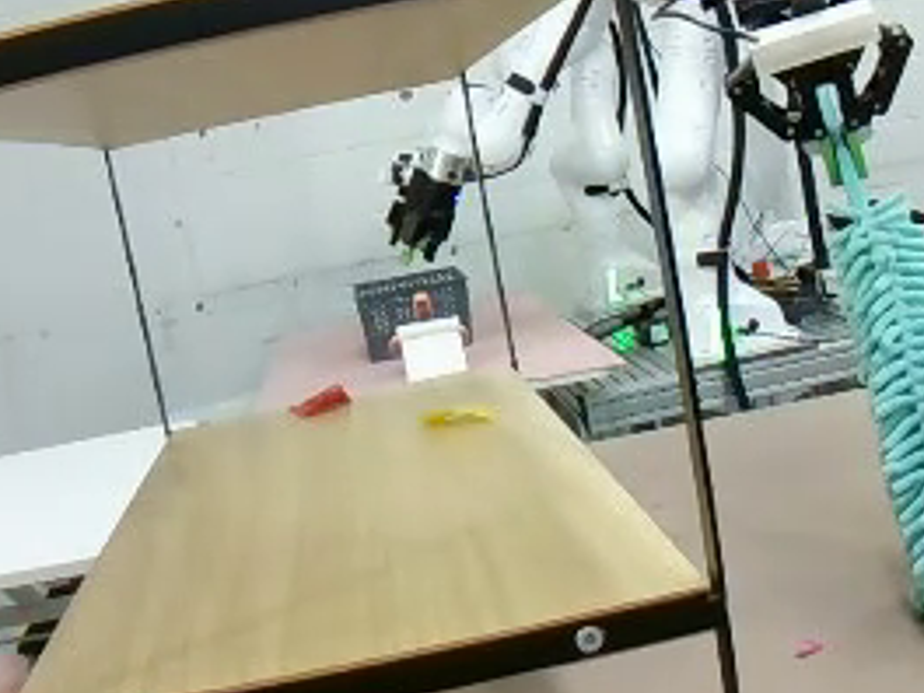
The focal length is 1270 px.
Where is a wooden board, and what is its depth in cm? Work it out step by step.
Pixel: (355, 547)
Edges: (72, 609), (627, 493)
Span in pixels = √((627 - 72)² + (609 - 493)²) = 567 px
Actual span ≈ 19.2 cm
Depth = focal length · actual span / span in pixels = 1270 · 19.2 / 567 = 43.0 cm
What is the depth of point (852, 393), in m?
1.12
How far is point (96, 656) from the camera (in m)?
0.37
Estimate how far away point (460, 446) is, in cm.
54.6
